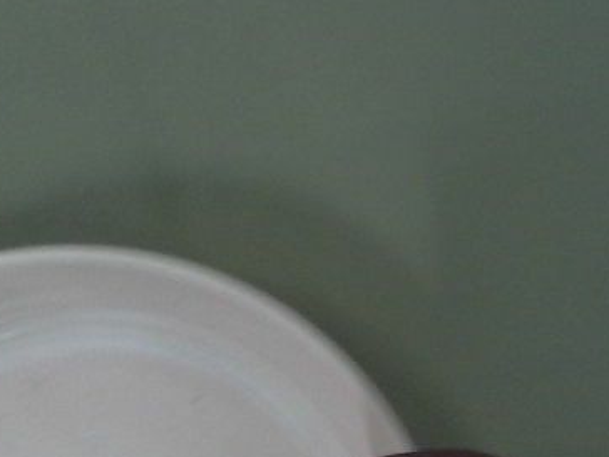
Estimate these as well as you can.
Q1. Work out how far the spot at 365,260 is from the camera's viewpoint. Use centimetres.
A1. 23.2

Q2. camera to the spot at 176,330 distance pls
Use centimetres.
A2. 23.1

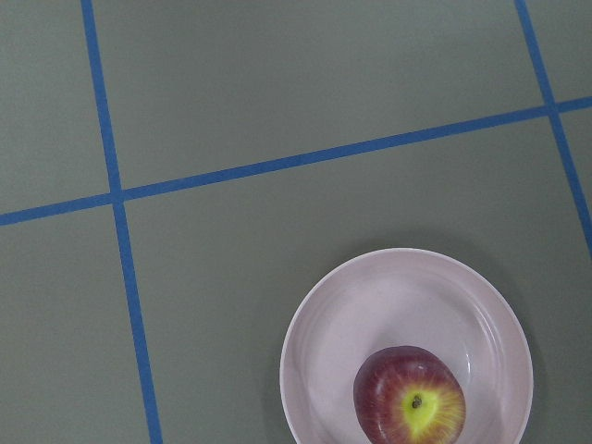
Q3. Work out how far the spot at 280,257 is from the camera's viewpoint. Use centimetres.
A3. 37.3

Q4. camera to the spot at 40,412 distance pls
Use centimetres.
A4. 35.5

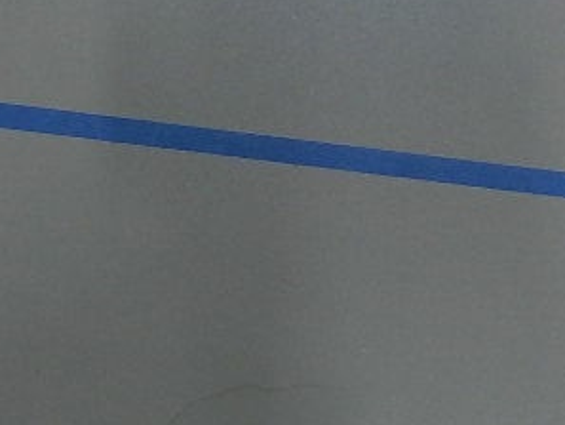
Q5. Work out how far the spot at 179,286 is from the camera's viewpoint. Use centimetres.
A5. 35.5

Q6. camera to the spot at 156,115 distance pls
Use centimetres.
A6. 35.7

